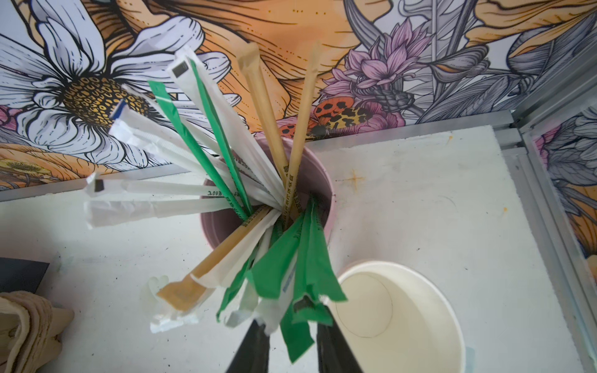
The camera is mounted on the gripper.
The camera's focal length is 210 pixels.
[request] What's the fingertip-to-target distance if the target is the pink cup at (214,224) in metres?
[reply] 0.106 metres
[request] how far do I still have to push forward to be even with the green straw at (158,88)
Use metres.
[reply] 0.055 metres
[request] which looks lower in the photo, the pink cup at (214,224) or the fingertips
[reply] the fingertips
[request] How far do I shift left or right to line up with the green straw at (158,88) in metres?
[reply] 0.065 metres left
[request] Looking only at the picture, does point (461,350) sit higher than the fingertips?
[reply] no
